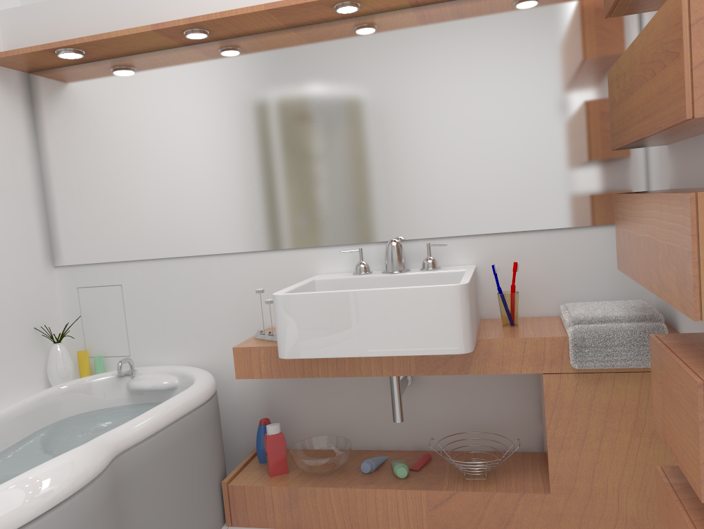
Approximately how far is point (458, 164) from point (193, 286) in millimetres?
1261

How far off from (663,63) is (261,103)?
5.41ft

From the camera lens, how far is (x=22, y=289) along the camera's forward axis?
269cm

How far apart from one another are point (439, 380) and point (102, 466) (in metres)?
1.33

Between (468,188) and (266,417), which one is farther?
(266,417)

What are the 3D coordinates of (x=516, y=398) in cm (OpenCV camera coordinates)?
(65, 53, 244)

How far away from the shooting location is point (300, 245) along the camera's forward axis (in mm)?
2580

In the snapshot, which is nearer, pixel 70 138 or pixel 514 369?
pixel 514 369

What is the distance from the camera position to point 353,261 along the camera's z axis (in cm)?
254

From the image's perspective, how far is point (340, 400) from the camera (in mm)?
2621

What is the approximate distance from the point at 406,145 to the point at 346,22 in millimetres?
538

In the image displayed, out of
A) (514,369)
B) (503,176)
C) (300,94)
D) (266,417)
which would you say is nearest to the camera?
(514,369)

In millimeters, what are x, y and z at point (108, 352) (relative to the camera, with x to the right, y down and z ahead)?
(-1133, 407, 2873)

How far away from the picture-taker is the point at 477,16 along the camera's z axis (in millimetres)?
2313

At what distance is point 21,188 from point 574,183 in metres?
2.32

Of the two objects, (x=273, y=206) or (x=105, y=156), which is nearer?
(x=273, y=206)

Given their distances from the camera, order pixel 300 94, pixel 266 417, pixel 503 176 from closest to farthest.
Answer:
pixel 503 176 → pixel 300 94 → pixel 266 417

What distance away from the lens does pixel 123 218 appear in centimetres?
277

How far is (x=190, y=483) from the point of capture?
221cm

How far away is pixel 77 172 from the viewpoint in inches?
110

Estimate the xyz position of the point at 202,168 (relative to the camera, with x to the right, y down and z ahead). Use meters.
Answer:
(-0.64, -0.41, 2.65)

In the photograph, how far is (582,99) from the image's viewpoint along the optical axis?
7.40ft

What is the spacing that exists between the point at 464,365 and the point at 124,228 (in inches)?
64.3
